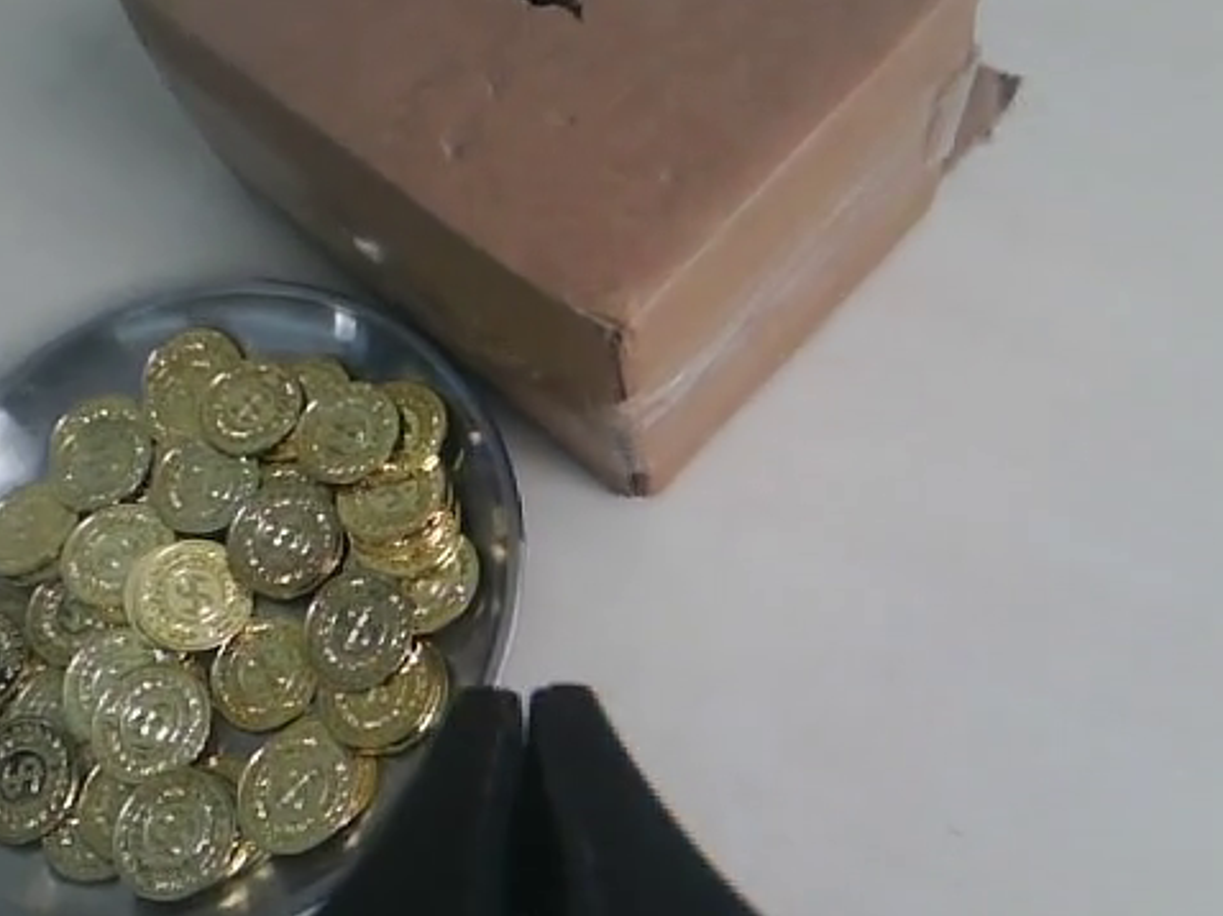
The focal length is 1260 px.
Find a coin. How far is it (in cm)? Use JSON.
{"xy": [24, 786], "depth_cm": 35.9}
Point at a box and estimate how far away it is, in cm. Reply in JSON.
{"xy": [615, 116], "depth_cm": 29.5}
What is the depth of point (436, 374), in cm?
38.3
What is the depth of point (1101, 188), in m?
0.381
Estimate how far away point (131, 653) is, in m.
0.368
